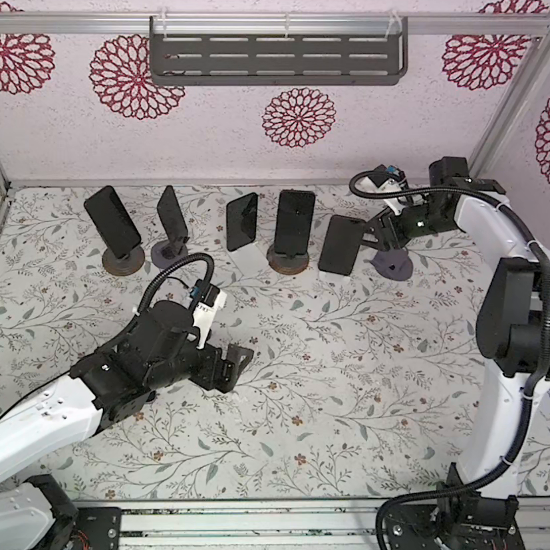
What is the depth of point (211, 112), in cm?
113.3
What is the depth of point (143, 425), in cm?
86.3
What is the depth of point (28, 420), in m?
0.51
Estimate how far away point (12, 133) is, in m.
1.16
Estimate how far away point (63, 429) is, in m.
0.53
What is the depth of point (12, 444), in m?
0.48
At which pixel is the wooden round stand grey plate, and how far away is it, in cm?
(287, 265), 108.1 cm
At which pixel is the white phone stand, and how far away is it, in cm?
(251, 263), 108.5 cm
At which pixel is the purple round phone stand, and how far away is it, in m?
(163, 253), 1.089 m
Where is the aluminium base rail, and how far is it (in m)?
(461, 535), 0.696 m
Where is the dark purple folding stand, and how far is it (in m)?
(397, 265), 1.031 m
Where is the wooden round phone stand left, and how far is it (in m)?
(116, 266), 1.062 m
